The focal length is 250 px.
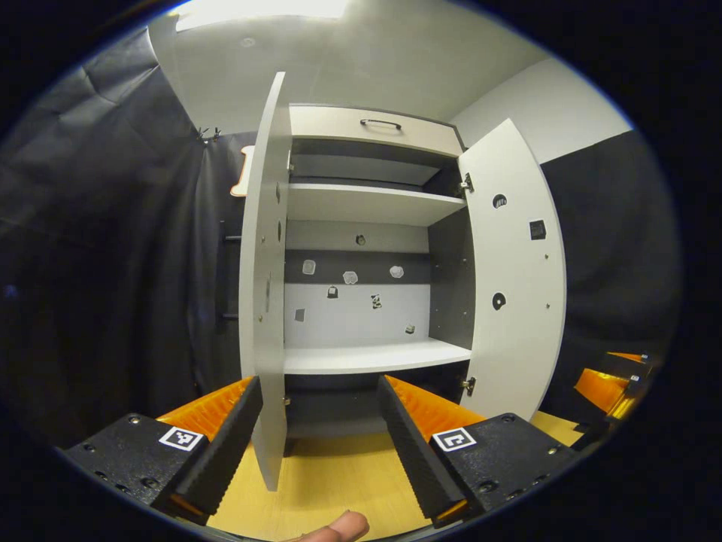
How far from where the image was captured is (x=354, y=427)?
0.49 m

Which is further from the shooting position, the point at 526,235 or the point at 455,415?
the point at 526,235

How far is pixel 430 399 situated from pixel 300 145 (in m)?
0.64

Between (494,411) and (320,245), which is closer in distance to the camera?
(494,411)

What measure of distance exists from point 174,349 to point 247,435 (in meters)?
0.83

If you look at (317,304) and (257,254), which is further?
(317,304)

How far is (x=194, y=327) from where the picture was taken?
745 millimetres

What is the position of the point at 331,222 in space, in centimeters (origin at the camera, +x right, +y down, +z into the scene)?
(-9.3, -17.9, 76.2)

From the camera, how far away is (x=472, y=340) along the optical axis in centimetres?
55.4

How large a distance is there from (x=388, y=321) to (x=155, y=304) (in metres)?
0.78

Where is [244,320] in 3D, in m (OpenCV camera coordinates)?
(-0.108, 0.054, 0.204)

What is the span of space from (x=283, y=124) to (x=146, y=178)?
1.591 ft

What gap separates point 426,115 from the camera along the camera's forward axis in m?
1.72

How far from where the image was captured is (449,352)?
577 millimetres

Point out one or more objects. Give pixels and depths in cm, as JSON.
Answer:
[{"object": "dark handle", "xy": [380, 123], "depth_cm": 54.3}, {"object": "white shoe cabinet", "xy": [367, 203], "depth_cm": 61.2}]

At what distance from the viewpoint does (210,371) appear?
750mm

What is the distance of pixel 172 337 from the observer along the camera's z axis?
2.053 ft

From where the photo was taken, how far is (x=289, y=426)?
457 mm
